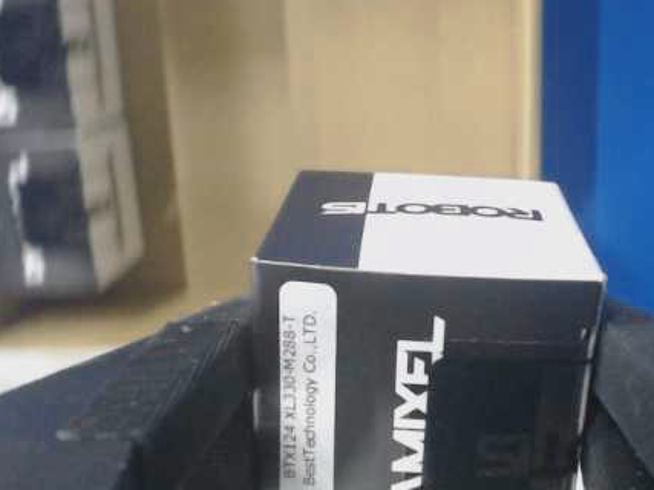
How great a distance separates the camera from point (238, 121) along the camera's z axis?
1.373ft

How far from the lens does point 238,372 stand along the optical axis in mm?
131

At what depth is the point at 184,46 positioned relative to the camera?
0.414 meters

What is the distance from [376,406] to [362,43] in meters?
0.284

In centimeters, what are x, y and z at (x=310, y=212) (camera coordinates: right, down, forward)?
(-0.3, -0.5, 16.0)

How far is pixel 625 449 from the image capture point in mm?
123

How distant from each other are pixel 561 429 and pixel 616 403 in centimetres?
2.3

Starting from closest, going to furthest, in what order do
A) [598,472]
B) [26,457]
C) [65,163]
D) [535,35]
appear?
[26,457]
[598,472]
[535,35]
[65,163]

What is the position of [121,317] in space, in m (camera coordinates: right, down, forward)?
(-0.085, 0.030, 0.417)

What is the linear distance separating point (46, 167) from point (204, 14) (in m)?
0.090

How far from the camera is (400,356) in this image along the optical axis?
13.7 cm

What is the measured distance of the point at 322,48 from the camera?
40.7cm

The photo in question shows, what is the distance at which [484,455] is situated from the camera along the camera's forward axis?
0.140 m

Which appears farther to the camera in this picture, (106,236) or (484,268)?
(106,236)

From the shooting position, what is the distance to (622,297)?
1.365ft

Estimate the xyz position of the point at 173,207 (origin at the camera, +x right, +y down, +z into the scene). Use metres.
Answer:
(-0.065, -0.016, 0.431)

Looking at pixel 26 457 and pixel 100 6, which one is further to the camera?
pixel 100 6

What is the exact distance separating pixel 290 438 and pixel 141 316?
0.930ft

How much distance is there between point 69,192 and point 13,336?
6.5 centimetres

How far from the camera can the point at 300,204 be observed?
0.163 metres

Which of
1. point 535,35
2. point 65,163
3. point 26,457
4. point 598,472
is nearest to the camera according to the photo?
point 26,457

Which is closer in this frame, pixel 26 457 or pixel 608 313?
pixel 26 457

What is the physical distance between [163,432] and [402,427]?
0.049 meters
